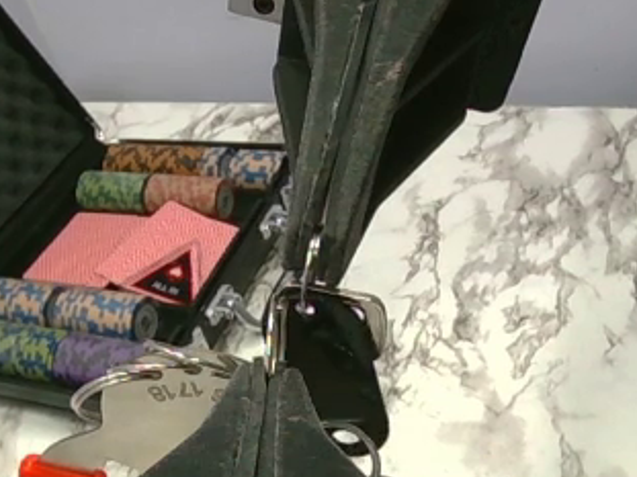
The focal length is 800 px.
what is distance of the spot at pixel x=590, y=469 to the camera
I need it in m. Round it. About 0.44m.
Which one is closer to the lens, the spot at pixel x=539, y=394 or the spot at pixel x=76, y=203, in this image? The spot at pixel x=539, y=394.
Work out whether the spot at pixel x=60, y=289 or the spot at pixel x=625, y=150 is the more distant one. The spot at pixel x=625, y=150.
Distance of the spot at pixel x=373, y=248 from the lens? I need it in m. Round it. About 0.63m.
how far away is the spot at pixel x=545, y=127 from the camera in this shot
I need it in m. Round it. About 0.72m.
